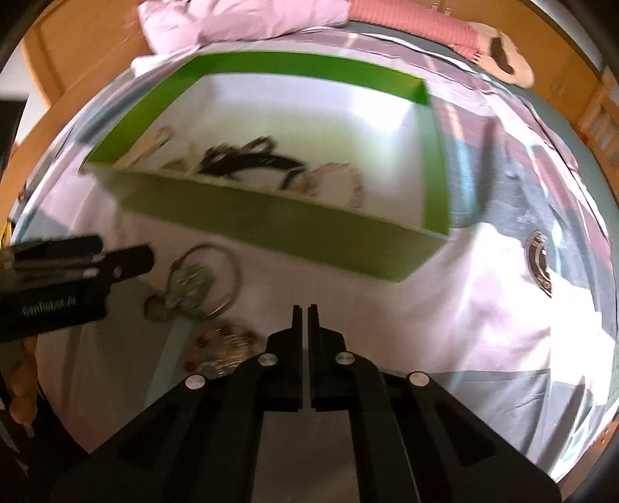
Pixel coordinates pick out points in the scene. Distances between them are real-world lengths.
Prompt: What is the direct line distance between point [472, 261] and point [198, 77]? Answer in a sentence.
Response: I get 14.7 inches.

Prompt: Estimate the depth separation of point [115, 294] relative to the box seen at [270, 216]. Answer in a sentence.
Response: The gap is 1.1 inches.

Prompt: Is point [275, 233] less than 3 inches out from the lens?
Response: No

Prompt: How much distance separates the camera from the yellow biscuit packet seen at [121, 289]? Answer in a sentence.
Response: The camera can't see the yellow biscuit packet from here.

